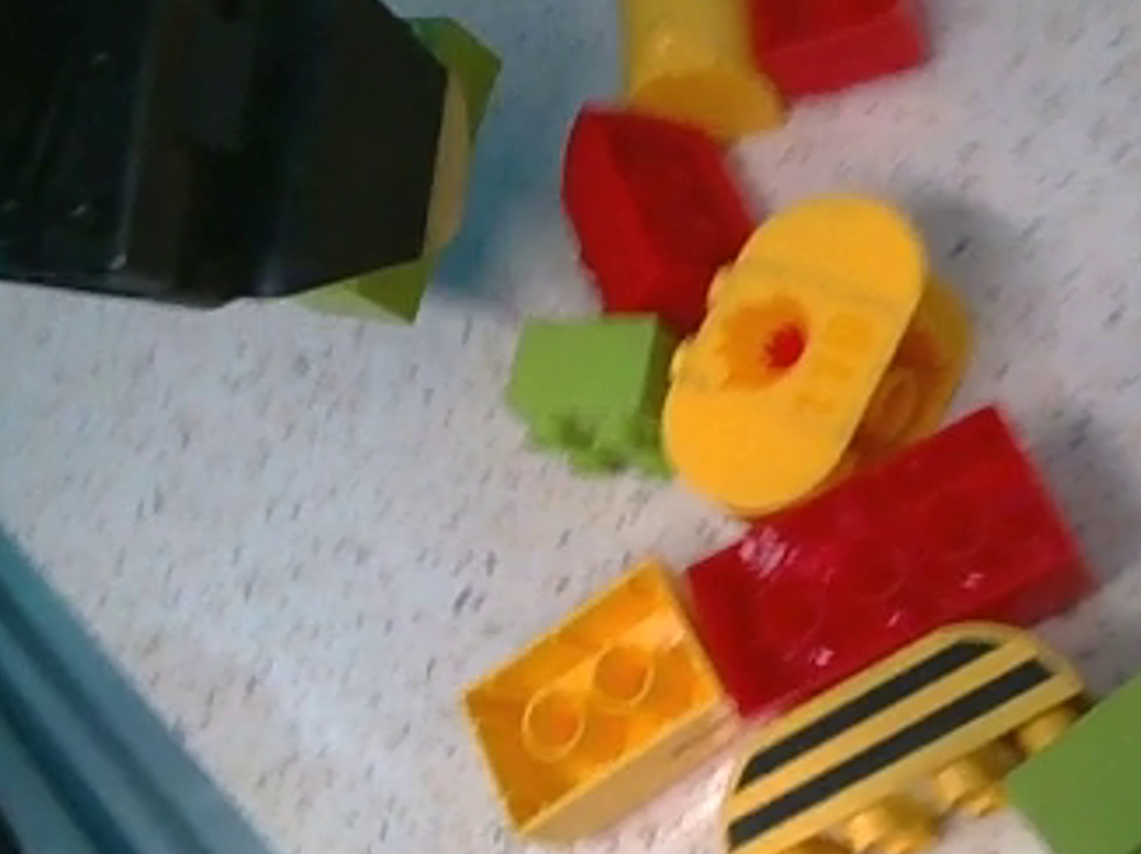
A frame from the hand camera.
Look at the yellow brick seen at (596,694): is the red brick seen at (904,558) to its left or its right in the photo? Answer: Right.
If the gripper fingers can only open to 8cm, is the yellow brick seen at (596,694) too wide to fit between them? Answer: Nope.
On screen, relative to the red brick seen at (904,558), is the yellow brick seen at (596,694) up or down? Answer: Down.
